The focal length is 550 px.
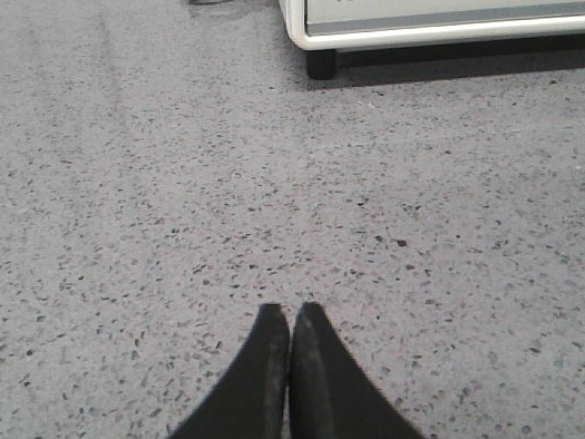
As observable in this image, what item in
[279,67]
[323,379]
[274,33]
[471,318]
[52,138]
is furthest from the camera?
[274,33]

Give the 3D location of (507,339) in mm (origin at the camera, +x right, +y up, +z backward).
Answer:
(64, -36, -168)

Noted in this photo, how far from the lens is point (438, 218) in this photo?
21.4 cm

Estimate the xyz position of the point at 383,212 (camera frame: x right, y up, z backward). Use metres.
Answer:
(0.036, 0.003, -0.219)

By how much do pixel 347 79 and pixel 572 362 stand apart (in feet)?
0.683

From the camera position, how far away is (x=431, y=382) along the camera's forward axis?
15.8 centimetres

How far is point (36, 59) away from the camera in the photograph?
375mm

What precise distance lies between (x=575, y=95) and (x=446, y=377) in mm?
200

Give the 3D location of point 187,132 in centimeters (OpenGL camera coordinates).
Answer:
(-5.4, 4.5, -28.1)

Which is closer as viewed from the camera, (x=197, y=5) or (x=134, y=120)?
(x=134, y=120)

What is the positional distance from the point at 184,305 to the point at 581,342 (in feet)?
0.403

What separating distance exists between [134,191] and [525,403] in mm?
171

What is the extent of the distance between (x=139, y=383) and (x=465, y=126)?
19.2 centimetres

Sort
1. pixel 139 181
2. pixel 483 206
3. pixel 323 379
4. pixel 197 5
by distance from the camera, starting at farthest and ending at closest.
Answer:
1. pixel 197 5
2. pixel 139 181
3. pixel 483 206
4. pixel 323 379

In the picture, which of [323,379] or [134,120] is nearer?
[323,379]

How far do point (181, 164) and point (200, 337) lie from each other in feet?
0.347

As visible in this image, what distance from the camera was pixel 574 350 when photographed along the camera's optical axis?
0.537 ft

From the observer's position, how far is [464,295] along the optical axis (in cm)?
18.2

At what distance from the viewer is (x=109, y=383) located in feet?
0.537

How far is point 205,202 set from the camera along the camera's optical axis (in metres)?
0.232

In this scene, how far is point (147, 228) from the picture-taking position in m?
0.220

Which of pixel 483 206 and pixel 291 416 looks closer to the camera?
pixel 291 416

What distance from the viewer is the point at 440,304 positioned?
0.180m
